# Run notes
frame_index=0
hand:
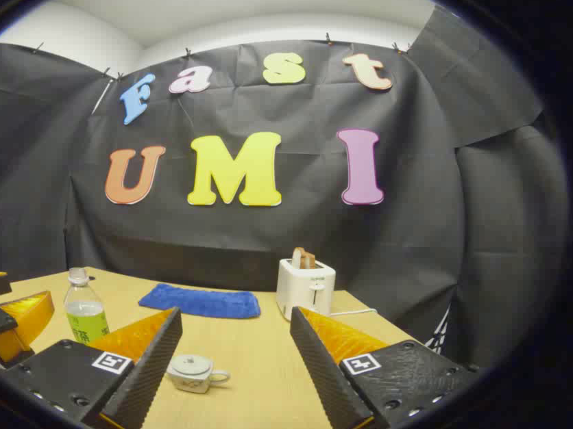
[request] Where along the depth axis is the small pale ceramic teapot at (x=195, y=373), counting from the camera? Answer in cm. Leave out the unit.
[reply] 19.3
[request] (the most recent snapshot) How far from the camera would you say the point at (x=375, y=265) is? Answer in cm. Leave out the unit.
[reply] 73.6
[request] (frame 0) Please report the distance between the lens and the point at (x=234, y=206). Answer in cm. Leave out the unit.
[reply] 76.2
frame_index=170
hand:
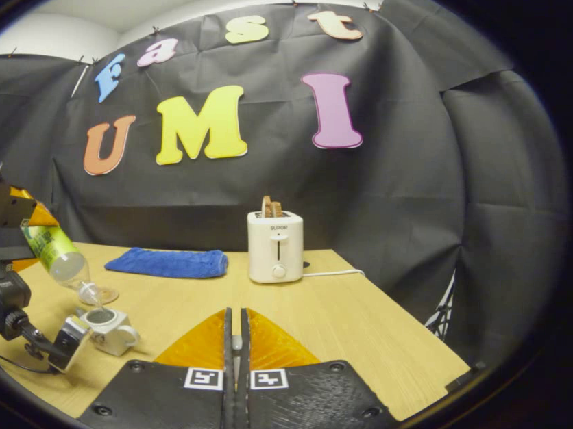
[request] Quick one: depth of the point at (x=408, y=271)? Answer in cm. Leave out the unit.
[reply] 64.1
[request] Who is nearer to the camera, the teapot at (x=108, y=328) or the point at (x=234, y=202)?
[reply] teapot at (x=108, y=328)
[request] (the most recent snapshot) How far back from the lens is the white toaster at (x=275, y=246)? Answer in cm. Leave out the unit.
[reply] 46.4
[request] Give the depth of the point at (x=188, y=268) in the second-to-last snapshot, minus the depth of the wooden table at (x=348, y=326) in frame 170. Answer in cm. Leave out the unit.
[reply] 43.7
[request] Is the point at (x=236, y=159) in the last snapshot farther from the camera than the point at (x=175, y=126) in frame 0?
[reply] No
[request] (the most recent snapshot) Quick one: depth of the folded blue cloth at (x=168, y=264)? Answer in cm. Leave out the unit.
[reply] 52.4
